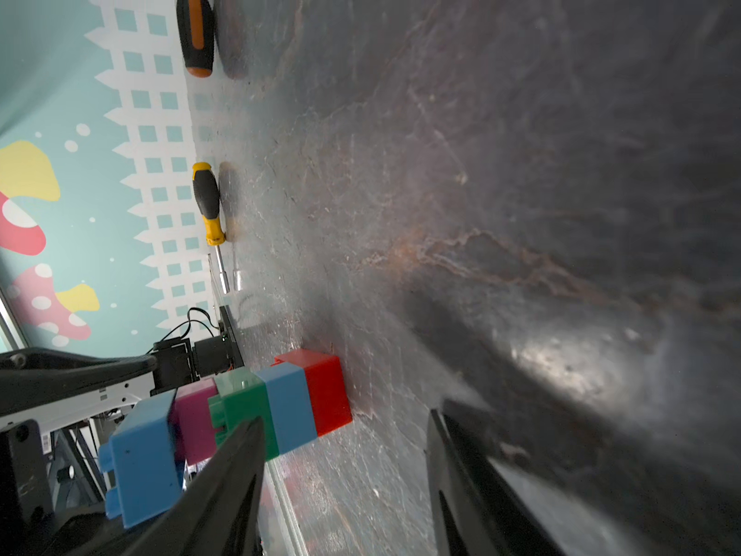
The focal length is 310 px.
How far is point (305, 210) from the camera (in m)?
0.167
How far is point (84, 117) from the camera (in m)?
0.593
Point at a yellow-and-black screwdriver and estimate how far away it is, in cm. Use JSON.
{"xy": [206, 193], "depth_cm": 42.3}
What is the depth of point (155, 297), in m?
0.804
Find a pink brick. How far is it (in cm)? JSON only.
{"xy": [191, 415], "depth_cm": 14.6}
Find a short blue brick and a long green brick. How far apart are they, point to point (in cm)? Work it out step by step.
Short blue brick: at (284, 379), depth ≈ 14.7 cm
Long green brick: at (241, 402), depth ≈ 13.7 cm
Difference in the image plane ≈ 1.9 cm
Depth difference = 14.7 - 13.7 = 1.0 cm
Total distance = √(difference in the image plane² + depth difference²) = √(1.9² + 1.0²) = 2.1 cm
